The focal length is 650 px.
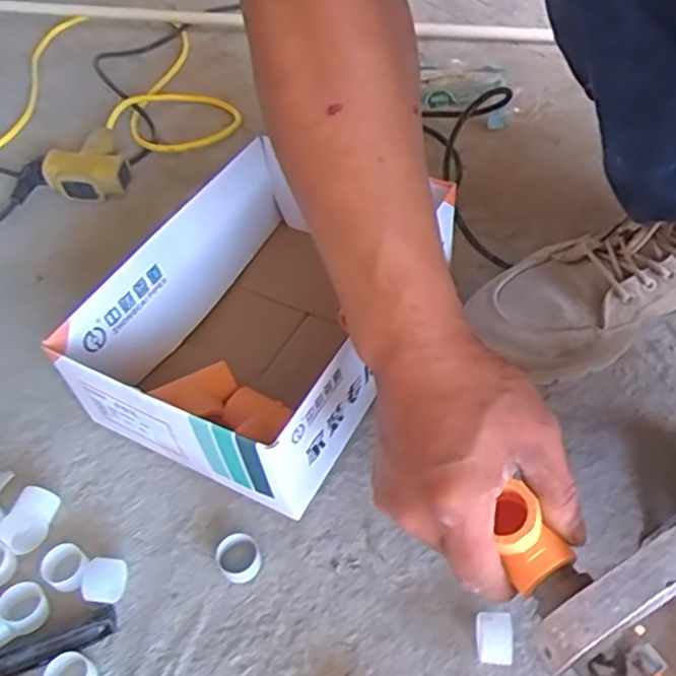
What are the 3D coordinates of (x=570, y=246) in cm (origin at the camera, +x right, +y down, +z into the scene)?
(19.2, -7.6, 53.2)

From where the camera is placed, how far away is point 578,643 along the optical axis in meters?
0.282

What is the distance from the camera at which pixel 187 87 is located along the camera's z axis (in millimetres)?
856

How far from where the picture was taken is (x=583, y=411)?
499 millimetres

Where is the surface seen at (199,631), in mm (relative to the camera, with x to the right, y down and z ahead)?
(-88, 187, 412)

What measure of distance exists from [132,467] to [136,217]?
0.302 m

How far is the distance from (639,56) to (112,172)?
549 mm

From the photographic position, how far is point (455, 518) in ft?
0.955

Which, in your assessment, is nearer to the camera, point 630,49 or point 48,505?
point 630,49

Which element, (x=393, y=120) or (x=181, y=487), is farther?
(x=181, y=487)

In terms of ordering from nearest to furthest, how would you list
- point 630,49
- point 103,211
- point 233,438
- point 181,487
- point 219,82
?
point 630,49 < point 233,438 < point 181,487 < point 103,211 < point 219,82

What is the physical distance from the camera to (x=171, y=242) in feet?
1.696

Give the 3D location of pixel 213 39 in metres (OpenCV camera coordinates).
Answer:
(-0.183, -0.440, 0.949)

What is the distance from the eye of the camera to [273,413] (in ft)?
1.546

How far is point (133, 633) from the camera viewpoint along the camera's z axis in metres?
0.414

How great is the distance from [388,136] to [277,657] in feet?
1.032

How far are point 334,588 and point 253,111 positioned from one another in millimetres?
598

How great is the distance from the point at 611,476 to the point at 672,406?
8.4 cm

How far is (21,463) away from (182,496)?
13.2 cm

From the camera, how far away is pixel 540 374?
511 mm

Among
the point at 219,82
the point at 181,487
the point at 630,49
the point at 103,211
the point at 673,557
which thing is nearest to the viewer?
the point at 673,557

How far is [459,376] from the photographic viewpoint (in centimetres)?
31.2

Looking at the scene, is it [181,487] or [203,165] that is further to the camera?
[203,165]
